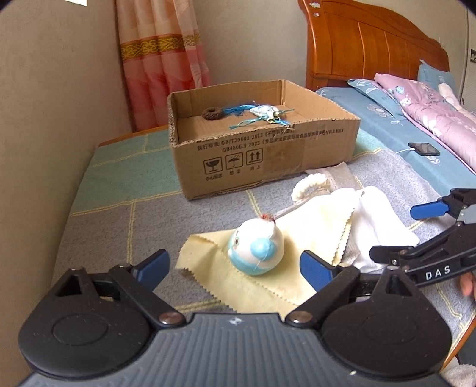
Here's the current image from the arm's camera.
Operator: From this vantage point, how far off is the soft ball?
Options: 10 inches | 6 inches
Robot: 6 inches
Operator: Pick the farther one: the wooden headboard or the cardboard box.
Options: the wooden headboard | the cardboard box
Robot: the wooden headboard
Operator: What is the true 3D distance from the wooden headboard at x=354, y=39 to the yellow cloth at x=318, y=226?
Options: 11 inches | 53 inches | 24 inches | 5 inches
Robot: 53 inches
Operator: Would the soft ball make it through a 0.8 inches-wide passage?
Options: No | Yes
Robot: No
